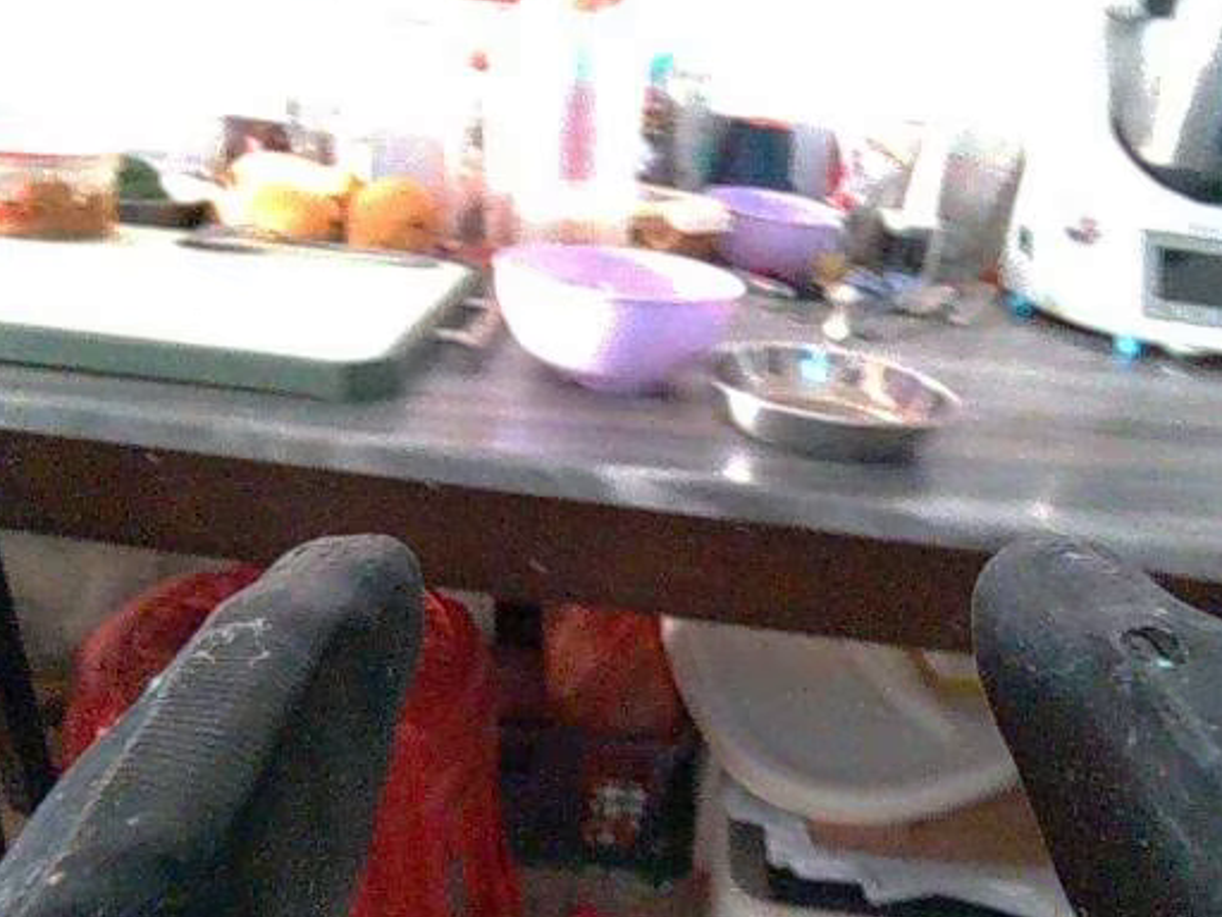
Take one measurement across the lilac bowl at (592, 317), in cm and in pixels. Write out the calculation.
True size ≈ 12.4 cm
Endpoints: (501, 313), (726, 324)
Size in pixels = √((726 − 501)² + (324 − 313)²) = 225 px
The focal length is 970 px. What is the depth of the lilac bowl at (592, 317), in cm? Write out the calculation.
Depth = focal length × true size ÷ size in pixels = 970 × 12.4 ÷ 225 = 53.5 cm
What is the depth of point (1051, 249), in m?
0.808
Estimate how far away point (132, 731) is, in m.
0.063
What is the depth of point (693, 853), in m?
1.157
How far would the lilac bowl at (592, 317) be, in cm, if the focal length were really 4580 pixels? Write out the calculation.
Depth = focal length × true size ÷ size in pixels = 4580 × 12.4 ÷ 225 = 252.4 cm
